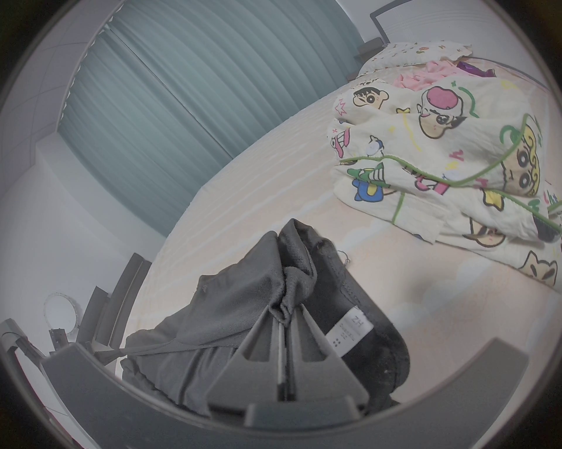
the point at (354, 302) z-depth - 4 inches.
the point at (185, 251) camera depth - 16 inches.
camera range to the point at (178, 245) - 19 inches.
nearest pick (the point at (370, 353), the point at (354, 97)) - The point at (370, 353).
real distance the point at (371, 299) to the point at (178, 245) - 24 inches.
the point at (371, 299) camera distance - 4 inches.
